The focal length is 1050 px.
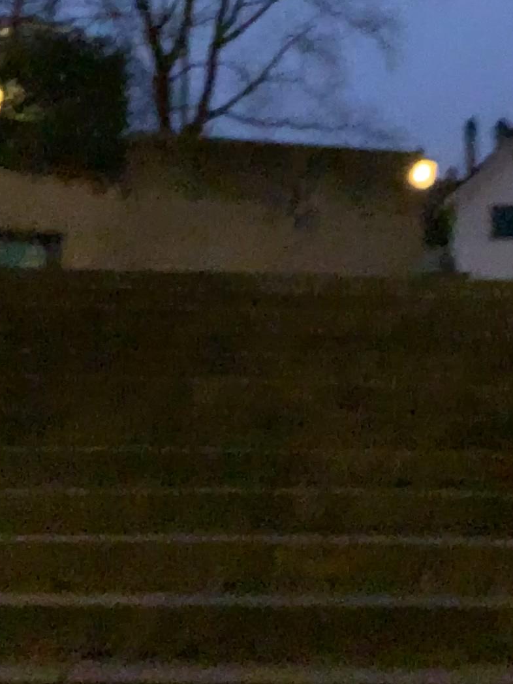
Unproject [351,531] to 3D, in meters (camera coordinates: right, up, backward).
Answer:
(0.37, -0.74, -4.24)

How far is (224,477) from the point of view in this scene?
4.59 meters

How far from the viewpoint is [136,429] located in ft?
16.4

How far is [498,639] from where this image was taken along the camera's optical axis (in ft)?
11.9

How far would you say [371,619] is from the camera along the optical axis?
148 inches

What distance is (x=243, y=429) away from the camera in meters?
5.05

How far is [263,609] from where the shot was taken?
3.79m

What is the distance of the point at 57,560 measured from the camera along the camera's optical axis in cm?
400

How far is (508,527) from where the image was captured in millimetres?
4286

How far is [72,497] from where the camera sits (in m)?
4.41
